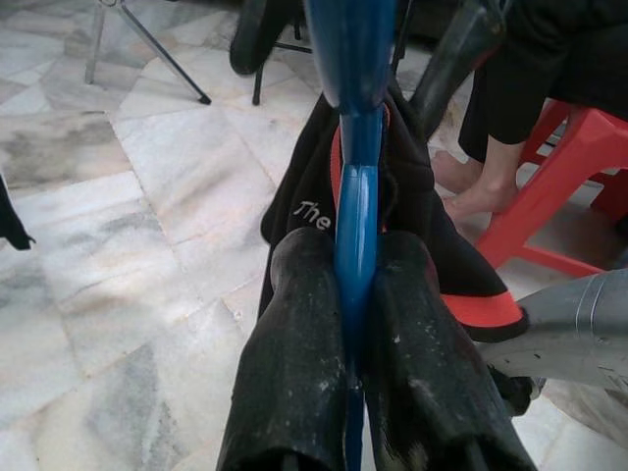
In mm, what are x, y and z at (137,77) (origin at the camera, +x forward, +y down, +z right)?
(1307, -535, -594)

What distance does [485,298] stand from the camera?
20.6 cm

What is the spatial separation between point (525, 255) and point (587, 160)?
260 millimetres

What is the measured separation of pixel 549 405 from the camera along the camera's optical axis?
0.79 m

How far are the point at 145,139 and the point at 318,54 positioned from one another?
47.56 inches

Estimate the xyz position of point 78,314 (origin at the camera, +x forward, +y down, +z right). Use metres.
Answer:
(0.839, 0.167, -0.510)

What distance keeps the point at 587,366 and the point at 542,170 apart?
51.4cm

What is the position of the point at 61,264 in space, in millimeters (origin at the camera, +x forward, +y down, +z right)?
(904, 64, -588)

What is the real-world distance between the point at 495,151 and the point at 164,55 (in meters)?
0.94

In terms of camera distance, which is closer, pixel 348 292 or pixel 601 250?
pixel 348 292

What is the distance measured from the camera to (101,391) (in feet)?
2.49

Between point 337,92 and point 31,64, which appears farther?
point 31,64

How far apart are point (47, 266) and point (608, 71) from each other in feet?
3.80

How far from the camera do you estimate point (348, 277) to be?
0.264ft

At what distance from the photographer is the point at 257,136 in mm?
1170

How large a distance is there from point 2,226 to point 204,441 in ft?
1.81

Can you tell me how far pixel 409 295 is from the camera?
71 millimetres

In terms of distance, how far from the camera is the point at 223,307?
0.87 m

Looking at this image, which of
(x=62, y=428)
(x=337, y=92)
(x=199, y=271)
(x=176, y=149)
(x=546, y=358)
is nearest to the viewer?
(x=337, y=92)

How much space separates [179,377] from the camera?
782mm

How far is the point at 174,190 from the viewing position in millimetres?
1044

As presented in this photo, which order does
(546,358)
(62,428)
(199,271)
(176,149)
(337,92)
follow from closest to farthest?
(337,92) < (546,358) < (62,428) < (199,271) < (176,149)

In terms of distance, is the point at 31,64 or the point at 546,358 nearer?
the point at 546,358
